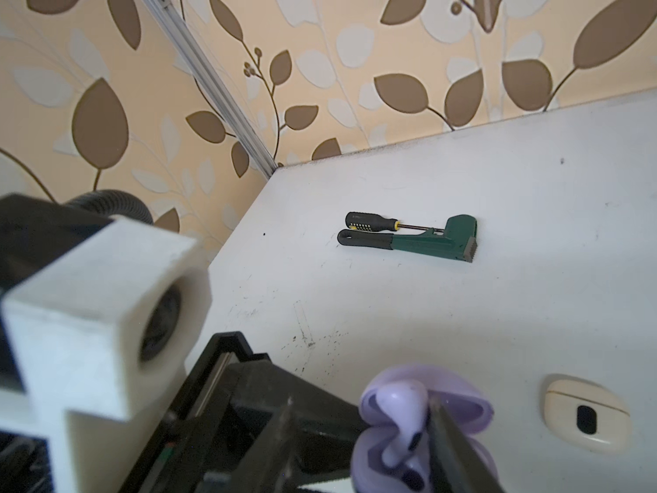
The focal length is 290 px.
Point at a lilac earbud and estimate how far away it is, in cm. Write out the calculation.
Location: (401, 396)
Edge pixels: (400, 380), (408, 457)
Apparent size = √((408 − 400)² + (457 − 380)²) = 77 px
True size ≈ 2.5 cm
Distance = focal length × true size ÷ apparent size = 290 × 2.5 ÷ 77 = 9.4 cm
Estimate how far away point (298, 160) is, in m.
0.806
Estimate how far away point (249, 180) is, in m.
0.822
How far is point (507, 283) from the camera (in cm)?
33.7
